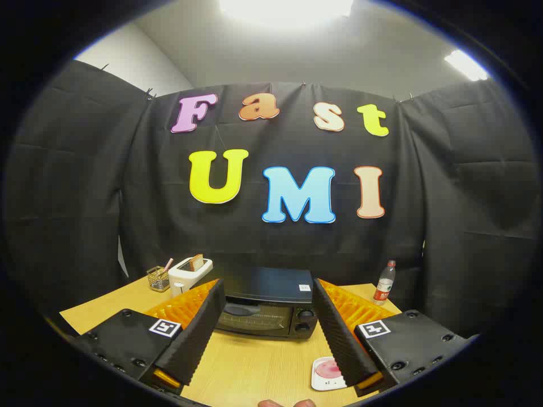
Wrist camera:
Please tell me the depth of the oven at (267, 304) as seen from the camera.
37.1 cm

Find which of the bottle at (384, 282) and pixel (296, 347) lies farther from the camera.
The bottle at (384, 282)

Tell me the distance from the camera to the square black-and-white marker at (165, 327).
5.7 cm

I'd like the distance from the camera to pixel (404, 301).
70.5 cm

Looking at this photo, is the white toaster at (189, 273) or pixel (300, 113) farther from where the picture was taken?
Pixel (300, 113)

